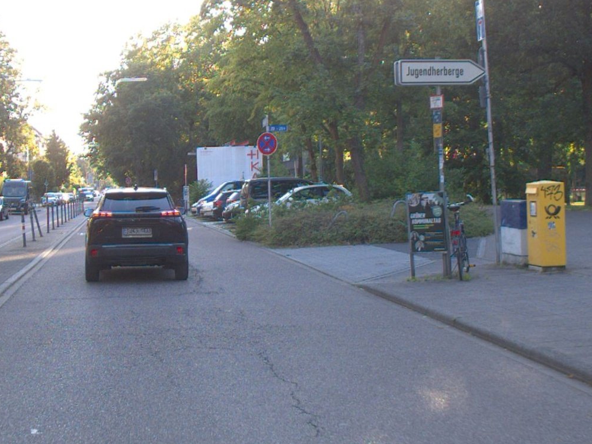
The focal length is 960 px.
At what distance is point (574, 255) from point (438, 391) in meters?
10.2

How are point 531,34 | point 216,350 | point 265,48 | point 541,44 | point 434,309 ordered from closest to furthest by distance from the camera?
1. point 216,350
2. point 434,309
3. point 531,34
4. point 541,44
5. point 265,48

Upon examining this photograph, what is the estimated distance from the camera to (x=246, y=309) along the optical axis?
1231 cm

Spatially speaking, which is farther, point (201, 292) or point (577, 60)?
point (577, 60)

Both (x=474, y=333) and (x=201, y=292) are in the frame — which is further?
(x=201, y=292)

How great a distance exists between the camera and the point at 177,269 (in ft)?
52.6

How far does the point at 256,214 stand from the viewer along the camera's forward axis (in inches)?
1137

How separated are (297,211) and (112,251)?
12.4 meters

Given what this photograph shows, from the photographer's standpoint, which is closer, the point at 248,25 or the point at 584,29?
the point at 584,29

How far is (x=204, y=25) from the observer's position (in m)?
37.5

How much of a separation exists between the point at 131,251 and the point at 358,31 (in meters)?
16.9

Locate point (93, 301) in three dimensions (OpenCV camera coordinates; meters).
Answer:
(-2.80, 1.06, 13.12)

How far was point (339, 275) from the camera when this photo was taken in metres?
16.8

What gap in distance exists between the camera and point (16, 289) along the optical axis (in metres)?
14.8

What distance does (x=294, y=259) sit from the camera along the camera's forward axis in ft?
68.3

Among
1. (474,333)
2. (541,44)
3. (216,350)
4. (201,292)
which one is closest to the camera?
(216,350)

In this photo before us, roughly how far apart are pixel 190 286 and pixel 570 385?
8557mm

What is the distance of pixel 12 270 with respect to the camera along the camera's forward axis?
18.3m

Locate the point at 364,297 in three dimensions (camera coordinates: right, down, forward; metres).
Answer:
(0.93, 0.99, 13.39)

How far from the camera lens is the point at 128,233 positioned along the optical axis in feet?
50.0

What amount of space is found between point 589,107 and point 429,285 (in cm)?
2262

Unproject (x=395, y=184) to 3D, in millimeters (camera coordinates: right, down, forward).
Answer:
(2986, -1090, 29290)

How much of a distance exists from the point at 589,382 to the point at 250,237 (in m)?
20.8
